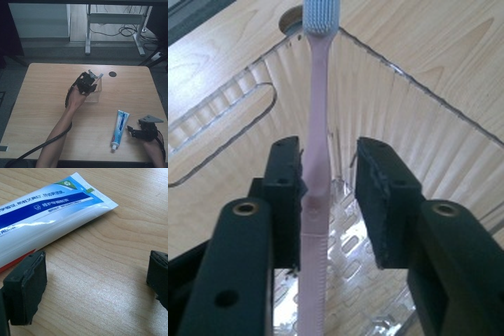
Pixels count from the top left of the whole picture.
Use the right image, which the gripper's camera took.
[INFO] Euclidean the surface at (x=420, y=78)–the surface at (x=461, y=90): 3 cm.
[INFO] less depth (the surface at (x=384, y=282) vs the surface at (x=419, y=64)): The surface at (x=384, y=282).
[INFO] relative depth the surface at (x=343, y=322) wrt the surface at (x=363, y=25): -11 cm.
